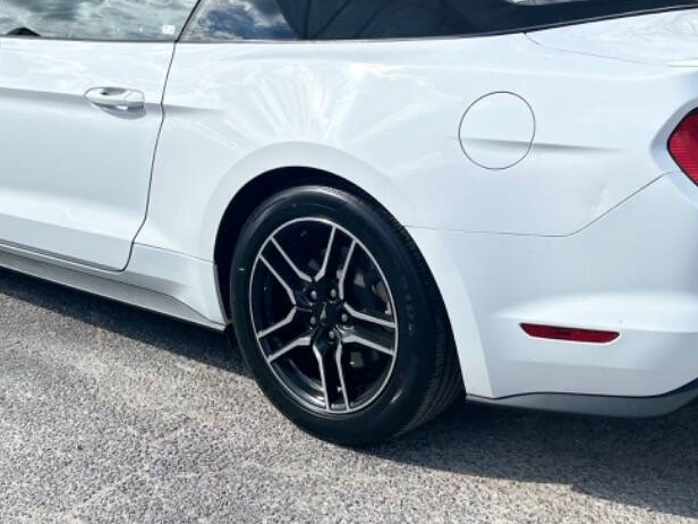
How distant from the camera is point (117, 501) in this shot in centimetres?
321

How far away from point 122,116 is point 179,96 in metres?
0.28

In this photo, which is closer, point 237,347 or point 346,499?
point 346,499

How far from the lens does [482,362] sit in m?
3.15

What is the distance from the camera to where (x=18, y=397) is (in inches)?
153

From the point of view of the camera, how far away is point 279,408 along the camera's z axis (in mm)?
3644

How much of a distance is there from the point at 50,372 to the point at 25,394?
0.20m

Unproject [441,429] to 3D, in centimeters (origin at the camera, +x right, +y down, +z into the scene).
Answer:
(28, 51, 367)

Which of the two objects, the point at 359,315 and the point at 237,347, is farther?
the point at 237,347

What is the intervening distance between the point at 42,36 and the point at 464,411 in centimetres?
208

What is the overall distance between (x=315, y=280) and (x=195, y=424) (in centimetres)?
65

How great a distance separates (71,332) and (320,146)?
1656mm

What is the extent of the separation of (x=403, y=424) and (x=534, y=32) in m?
1.17

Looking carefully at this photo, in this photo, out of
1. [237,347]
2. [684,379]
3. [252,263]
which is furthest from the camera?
[237,347]

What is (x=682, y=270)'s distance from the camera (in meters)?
2.83

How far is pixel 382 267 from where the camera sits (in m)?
3.22

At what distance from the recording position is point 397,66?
10.6 feet

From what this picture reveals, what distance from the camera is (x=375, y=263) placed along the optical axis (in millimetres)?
3249

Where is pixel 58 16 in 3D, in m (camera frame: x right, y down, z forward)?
(-1.10, -0.93, 4.32)

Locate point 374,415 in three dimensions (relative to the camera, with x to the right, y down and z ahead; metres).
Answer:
(0.07, 0.43, 3.36)

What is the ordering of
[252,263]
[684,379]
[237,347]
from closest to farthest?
[684,379], [252,263], [237,347]

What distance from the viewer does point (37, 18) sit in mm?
4381
